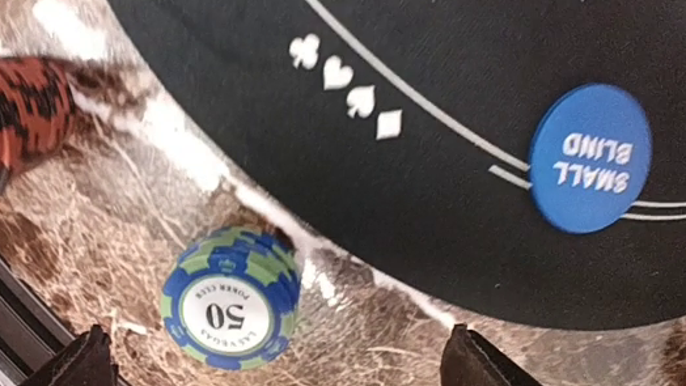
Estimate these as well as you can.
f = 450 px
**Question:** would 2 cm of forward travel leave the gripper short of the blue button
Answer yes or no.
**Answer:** yes

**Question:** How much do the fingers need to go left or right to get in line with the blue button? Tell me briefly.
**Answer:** For the blue button: 9.8 cm to the right.

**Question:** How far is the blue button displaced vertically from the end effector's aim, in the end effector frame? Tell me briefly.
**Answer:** Moving 3.1 cm up aligns it.

